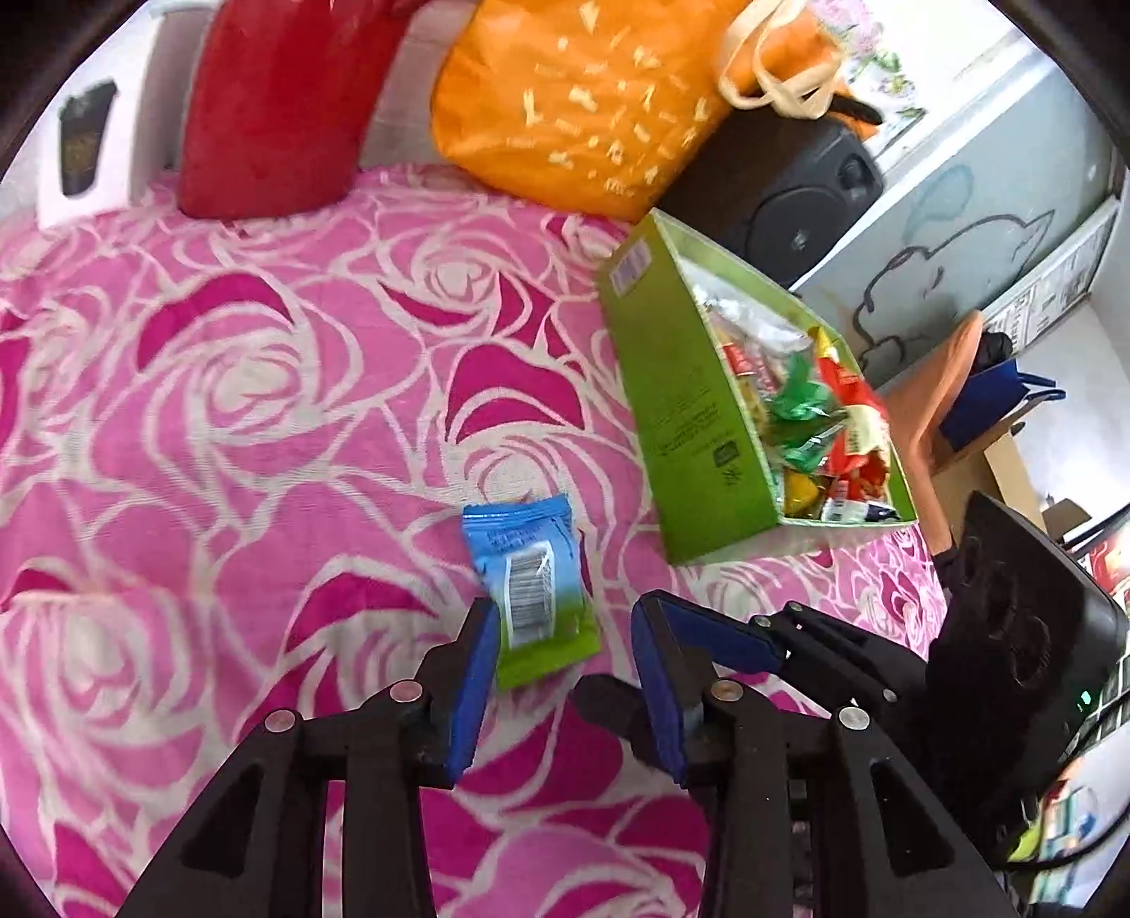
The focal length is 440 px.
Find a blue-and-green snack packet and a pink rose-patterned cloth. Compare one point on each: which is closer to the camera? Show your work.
Blue-and-green snack packet: pixel (523, 546), depth: about 15.4 cm
Pink rose-patterned cloth: pixel (253, 425), depth: about 12.8 cm
Comparison: 12.8 < 15.4
Closer: pink rose-patterned cloth
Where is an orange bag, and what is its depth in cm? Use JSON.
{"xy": [531, 128], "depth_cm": 21.1}
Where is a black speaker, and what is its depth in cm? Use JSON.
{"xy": [775, 189], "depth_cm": 25.5}
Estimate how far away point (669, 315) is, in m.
0.217
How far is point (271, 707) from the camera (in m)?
0.096
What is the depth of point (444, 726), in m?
0.072
